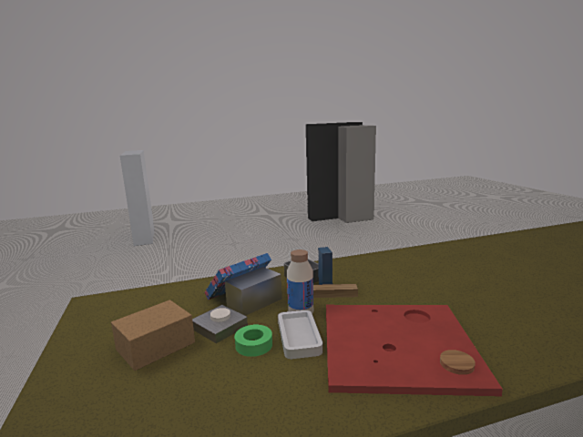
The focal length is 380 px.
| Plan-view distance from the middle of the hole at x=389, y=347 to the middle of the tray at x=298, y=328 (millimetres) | 143 |
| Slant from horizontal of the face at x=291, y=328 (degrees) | 0 |
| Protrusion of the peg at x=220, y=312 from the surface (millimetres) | 8 |
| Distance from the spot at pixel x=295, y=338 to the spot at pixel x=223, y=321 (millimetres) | 126 |
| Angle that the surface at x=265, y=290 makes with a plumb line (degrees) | 0 |
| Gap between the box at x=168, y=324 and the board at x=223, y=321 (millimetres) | 17 |
